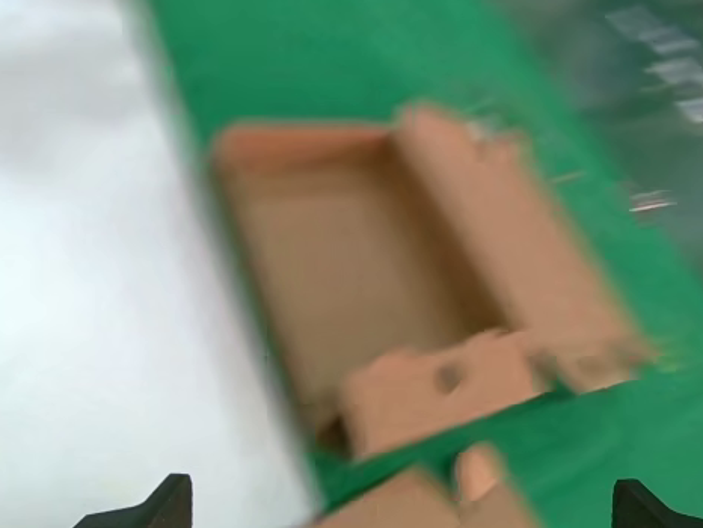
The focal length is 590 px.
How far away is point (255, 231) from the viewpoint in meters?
0.48

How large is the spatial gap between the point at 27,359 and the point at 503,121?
2.130ft

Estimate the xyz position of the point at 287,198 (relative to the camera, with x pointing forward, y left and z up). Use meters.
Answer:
(0.523, 0.056, 0.058)

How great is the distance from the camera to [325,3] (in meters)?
0.78

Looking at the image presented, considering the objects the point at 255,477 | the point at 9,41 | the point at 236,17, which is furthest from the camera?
the point at 236,17

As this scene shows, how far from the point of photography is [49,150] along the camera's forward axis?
436 mm

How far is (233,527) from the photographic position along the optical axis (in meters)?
0.34

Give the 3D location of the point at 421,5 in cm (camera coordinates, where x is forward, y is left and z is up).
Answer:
(91.4, -11.1, 40.9)

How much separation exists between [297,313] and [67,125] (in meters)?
0.23

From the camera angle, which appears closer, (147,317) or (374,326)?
(147,317)

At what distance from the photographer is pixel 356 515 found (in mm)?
375

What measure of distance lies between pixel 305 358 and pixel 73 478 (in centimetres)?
17.2

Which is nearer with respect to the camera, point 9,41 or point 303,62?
point 9,41

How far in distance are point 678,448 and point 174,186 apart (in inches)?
20.99

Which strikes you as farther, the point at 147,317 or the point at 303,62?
the point at 303,62

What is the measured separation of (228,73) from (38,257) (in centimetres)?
30.2

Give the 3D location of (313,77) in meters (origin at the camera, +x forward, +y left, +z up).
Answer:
(0.668, 0.044, 0.213)

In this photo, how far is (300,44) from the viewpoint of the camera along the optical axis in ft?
2.28

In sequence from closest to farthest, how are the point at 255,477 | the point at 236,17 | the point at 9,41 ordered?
the point at 255,477, the point at 9,41, the point at 236,17

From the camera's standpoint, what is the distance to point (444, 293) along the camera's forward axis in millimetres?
538

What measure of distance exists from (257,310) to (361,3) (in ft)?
1.84

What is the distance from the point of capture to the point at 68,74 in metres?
0.49

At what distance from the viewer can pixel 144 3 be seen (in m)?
0.60
